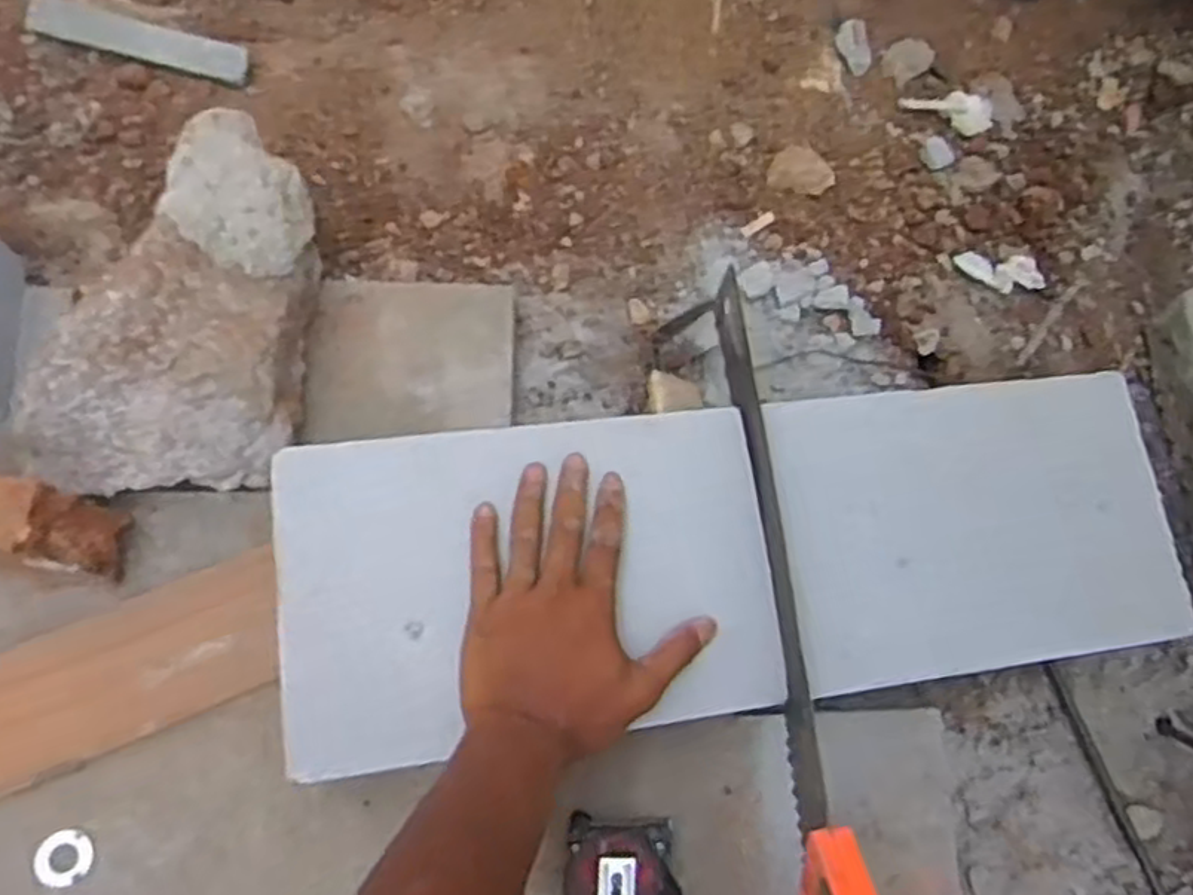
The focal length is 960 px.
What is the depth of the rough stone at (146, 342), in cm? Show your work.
Edges: (20, 372), (305, 372)
True span ≈ 18.7 cm
Span in pixels = 305 - 20 = 285 px
Depth = focal length × true span / span in pixels = 960 × 18.7 / 285 = 63.0 cm
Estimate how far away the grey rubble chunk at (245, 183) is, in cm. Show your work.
Edges: (176, 141), (311, 245)
True span ≈ 11.7 cm
Span in pixels = √((311 - 176)² + (245 - 141)²) = 170 px
Depth = focal length × true span / span in pixels = 960 × 11.7 / 170 = 66.1 cm
